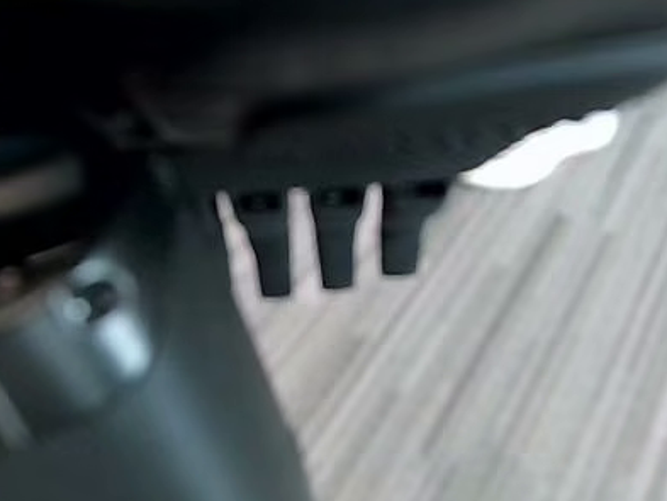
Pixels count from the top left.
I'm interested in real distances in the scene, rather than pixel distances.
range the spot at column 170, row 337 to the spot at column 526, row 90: 5.8 cm
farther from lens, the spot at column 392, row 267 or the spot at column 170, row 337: The spot at column 392, row 267
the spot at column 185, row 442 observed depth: 7.8 cm
